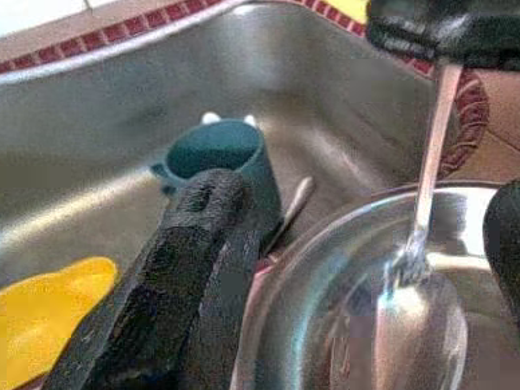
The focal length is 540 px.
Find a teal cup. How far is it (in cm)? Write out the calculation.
Location: (231, 145)
Edge pixels: (175, 142), (278, 190)
Span in the image = √((278 - 175)² + (190 - 142)²) = 114 px
Actual span ≈ 9.4 cm
Depth = focal length × actual span / span in the image = 540 × 9.4 / 114 = 44.5 cm
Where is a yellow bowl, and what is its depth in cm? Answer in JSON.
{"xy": [8, 341], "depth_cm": 37.3}
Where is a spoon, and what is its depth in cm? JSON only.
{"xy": [401, 337], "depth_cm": 19.7}
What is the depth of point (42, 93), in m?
0.452
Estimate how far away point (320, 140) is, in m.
0.533
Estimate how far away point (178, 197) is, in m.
0.091
